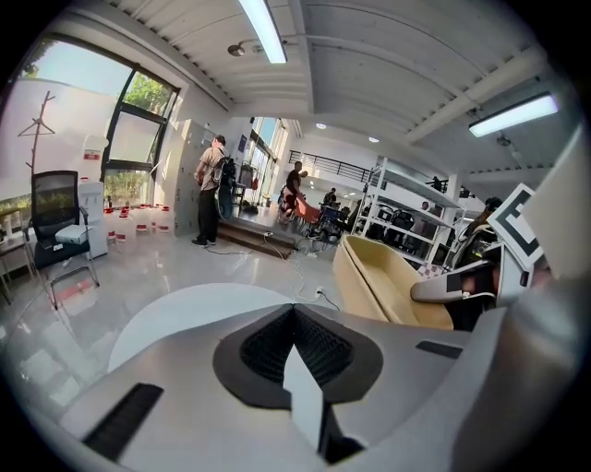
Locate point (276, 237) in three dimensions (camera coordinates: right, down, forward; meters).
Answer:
(-0.250, -0.019, 2.505)

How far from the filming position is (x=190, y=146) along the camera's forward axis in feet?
5.062

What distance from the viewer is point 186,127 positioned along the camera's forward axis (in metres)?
1.378

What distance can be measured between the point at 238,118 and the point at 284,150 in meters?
2.774

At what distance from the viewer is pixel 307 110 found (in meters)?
2.006

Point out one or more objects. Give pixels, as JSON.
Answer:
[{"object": "container", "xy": [389, 286]}]

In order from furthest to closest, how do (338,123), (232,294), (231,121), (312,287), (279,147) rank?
1. (279,147)
2. (231,121)
3. (338,123)
4. (312,287)
5. (232,294)

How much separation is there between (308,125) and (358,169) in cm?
271.8

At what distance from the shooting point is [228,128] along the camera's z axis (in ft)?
8.349

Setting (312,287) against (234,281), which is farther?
(312,287)

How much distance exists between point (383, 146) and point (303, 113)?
14.791 ft

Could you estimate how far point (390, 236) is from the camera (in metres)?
2.558

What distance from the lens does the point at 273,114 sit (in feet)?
7.263

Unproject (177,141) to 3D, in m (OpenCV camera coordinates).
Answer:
(-1.647, -1.427, 1.443)

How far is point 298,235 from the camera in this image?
2739 mm

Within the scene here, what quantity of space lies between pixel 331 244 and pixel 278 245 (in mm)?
1058

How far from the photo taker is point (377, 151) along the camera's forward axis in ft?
15.081

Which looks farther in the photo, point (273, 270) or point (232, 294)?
point (273, 270)
